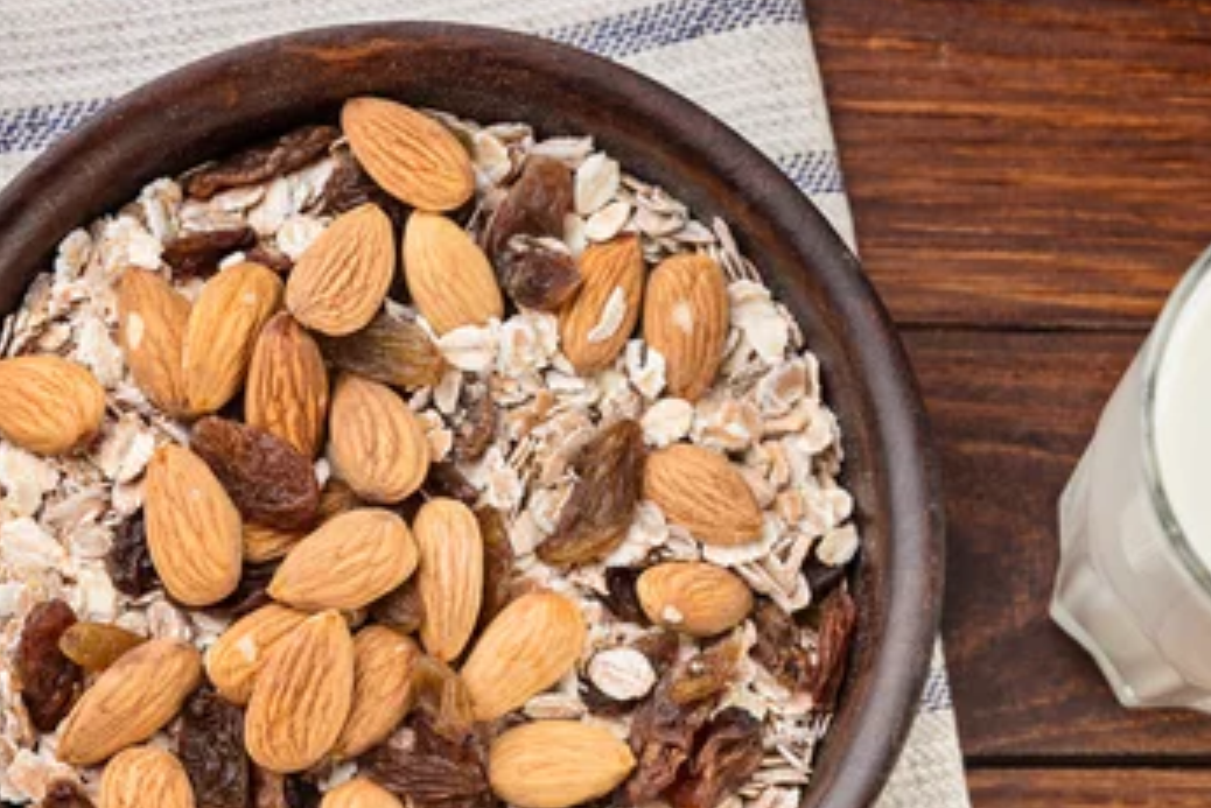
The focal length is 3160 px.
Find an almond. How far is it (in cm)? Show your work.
Location: (449, 575)
Opposite edges: (446, 498), (449, 659)
Size in pixels = √((449 − 446)² + (659 − 498)²) = 161 px
Actual size ≈ 2.3 cm
Depth = focal length × actual size / size in pixels = 3160 × 2.3 / 161 = 45.1 cm
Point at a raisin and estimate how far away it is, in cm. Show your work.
Location: (260, 162)
Opposite edges: (183, 190), (337, 134)
Size in pixels = √((337 − 183)² + (190 − 134)²) = 164 px
Actual size ≈ 2.4 cm
Depth = focal length × actual size / size in pixels = 3160 × 2.4 / 164 = 46.2 cm
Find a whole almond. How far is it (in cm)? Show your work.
Location: (190, 529)
Opposite edges: (169, 445), (211, 603)
Size in pixels = √((211 − 169)² + (603 − 445)²) = 163 px
Actual size ≈ 2.3 cm
Depth = focal length × actual size / size in pixels = 3160 × 2.3 / 163 = 44.6 cm
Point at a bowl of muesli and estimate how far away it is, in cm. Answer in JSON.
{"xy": [393, 550], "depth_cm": 45.5}
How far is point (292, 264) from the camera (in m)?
0.464
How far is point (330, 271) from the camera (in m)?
0.458
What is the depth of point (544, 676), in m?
0.456
